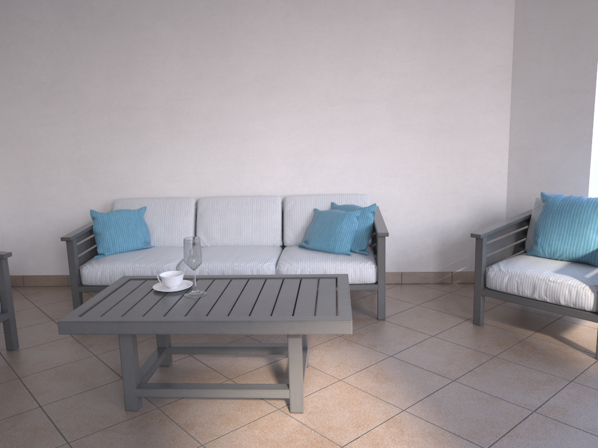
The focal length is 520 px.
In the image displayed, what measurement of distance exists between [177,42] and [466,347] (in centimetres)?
301

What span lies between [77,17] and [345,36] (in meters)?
2.07

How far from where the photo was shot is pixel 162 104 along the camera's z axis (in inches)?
161

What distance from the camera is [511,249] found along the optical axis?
3.50 meters

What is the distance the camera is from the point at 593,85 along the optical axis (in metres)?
3.46

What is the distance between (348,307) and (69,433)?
4.31 ft

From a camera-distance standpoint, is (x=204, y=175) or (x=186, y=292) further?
(x=204, y=175)

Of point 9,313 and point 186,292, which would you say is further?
point 9,313

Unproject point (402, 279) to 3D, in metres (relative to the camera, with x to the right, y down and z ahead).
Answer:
(0.84, 0.45, 4.20)

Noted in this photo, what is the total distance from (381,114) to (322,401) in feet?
7.68

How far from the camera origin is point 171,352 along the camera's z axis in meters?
2.82

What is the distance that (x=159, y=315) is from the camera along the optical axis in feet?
7.47

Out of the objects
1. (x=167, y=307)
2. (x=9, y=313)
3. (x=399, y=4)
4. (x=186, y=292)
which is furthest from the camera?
(x=399, y=4)

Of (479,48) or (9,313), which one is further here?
(479,48)

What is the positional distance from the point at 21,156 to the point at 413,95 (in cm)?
318

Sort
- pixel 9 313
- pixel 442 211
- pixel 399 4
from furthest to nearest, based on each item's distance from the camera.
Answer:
pixel 442 211
pixel 399 4
pixel 9 313

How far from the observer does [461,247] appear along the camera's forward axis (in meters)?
4.12

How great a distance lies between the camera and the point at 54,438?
2182 millimetres

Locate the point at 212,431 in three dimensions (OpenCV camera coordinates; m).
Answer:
(-0.37, 0.88, 2.20)

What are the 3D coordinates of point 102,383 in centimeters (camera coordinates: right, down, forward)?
(-101, 82, 266)

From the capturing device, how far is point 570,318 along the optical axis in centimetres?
337

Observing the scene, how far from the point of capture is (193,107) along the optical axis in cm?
407

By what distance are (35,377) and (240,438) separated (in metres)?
1.31
